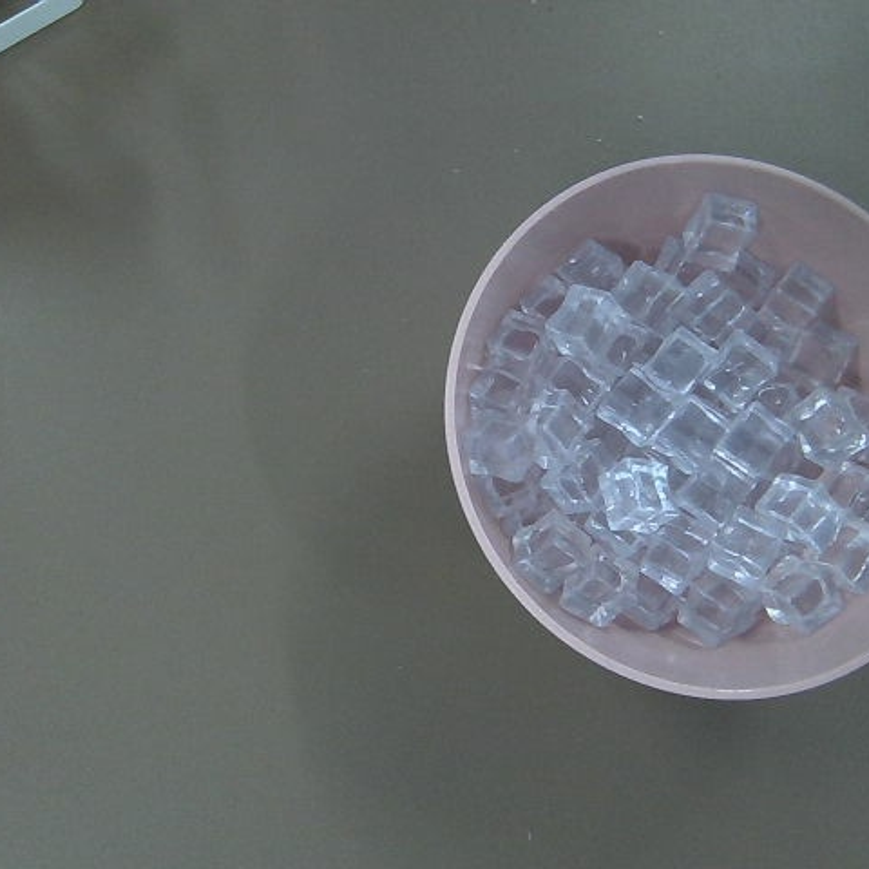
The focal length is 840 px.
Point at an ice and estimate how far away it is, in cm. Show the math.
Position in the image: (801, 589)
Edges: (767, 582), (842, 607)
Span in pixels = sqrt((842 - 767)^2 + (607 - 582)^2) = 79 px
True span ≈ 2.9 cm
Distance = focal length * true span / span in pixels = 840 * 2.9 / 79 = 30.8 cm
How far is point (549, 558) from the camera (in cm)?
32.2
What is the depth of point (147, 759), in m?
0.36
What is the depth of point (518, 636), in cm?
37.6
